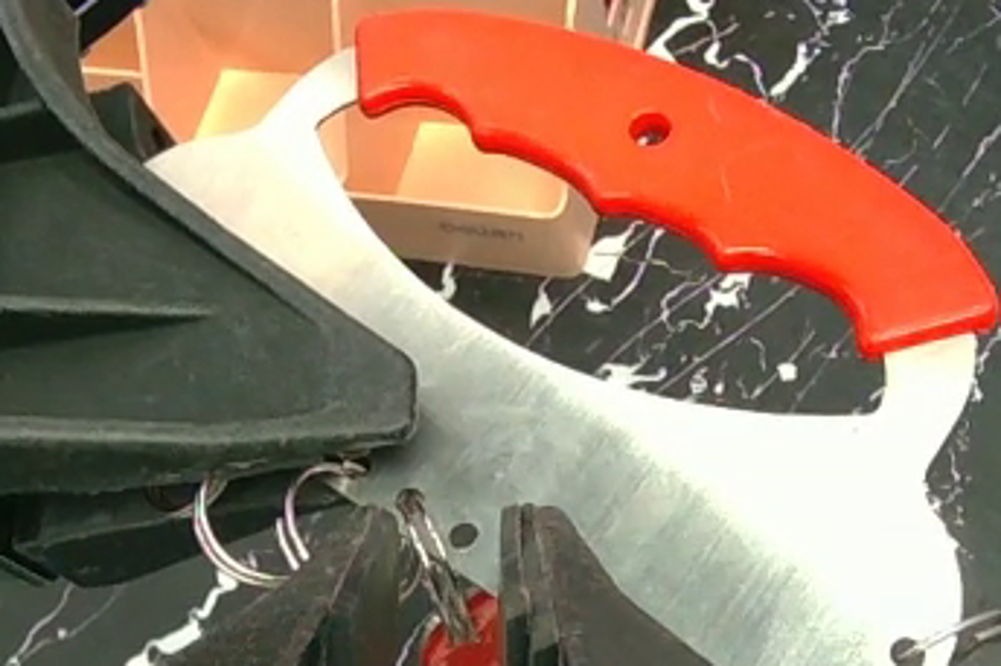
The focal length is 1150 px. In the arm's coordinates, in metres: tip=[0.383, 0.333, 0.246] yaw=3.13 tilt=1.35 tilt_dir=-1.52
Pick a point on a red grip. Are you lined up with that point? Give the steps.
Red grip: pixel (659, 141)
Where the gripper would land if it went straight down: (462, 546)
Error right in the image: about 0.031 m
Error up in the image: about 0.065 m
Image right, in the arm's axes = (cos(yaw), sin(yaw)) = (cos(3.13), sin(3.13)) = (-1.000, 0.012)
Image up, in the arm's axes = (-sin(yaw), cos(yaw)) = (-0.012, -1.000)
Move = error right * image right + error up * image up = 0.031 * (-1.000, 0.012) + 0.065 * (-0.012, -1.000) = (-0.032, -0.065) m
Target = tip + move = (0.383, 0.333) + (-0.032, -0.065) = (0.351, 0.268) m
Length of the move = sqrt((-0.032)^2 + (-0.065)^2) = 0.072 m
Lined up (within 0.02 m)? 0.072 >= 0.02, so no
